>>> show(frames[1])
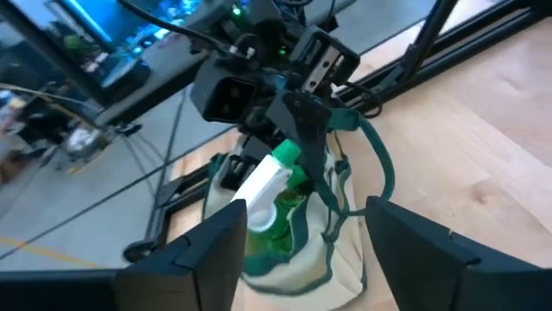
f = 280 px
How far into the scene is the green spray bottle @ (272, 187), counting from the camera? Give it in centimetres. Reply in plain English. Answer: In camera coordinates, the green spray bottle @ (272, 187) has a depth of 17.8 cm.
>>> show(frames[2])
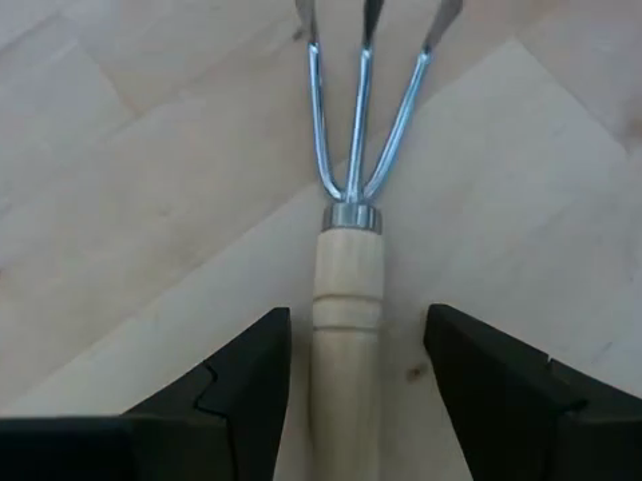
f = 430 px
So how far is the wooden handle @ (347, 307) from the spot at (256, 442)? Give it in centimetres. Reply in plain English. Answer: distance from the wooden handle @ (347, 307) to the spot at (256, 442) is roughly 3.6 cm
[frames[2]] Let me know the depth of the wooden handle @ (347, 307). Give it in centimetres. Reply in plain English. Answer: The photo places the wooden handle @ (347, 307) at a depth of 9.6 cm.
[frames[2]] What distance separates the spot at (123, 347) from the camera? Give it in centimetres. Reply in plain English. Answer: The distance between the camera and the spot at (123, 347) comes out to 10.6 cm.
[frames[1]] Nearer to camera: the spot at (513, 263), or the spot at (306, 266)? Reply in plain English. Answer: Measured from the camera, the closer of the spot at (513, 263) and the spot at (306, 266) is the spot at (513, 263).
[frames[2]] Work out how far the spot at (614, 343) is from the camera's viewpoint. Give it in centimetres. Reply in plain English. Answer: The spot at (614, 343) is at a depth of 10.3 cm.
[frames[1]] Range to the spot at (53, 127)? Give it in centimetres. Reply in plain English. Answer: Relative to the camera, the spot at (53, 127) sits at a depth of 391.3 cm.
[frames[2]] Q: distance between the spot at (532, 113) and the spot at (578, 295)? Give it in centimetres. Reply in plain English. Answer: As the crow flies, the spot at (532, 113) to the spot at (578, 295) is 4.8 cm.
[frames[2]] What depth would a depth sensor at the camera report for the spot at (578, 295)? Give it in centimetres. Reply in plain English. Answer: Looking through the camera, the spot at (578, 295) is about 10.5 cm away.
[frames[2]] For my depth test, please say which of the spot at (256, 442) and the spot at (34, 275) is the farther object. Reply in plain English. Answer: Depth comparison of the spot at (256, 442) and the spot at (34, 275): the farther is the spot at (34, 275).
